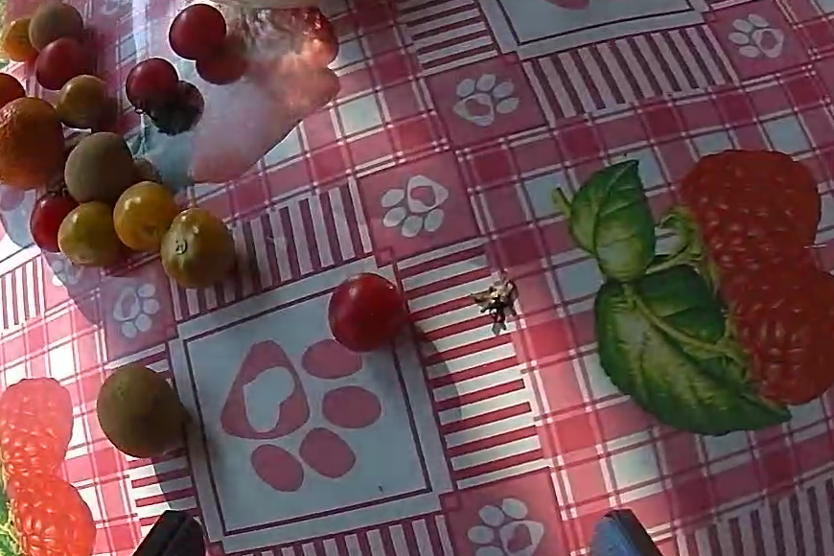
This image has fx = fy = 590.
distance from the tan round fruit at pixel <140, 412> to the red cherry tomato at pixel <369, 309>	7 cm
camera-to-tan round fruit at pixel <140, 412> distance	15 cm
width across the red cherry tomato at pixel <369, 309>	2 cm
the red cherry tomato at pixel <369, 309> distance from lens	15 cm
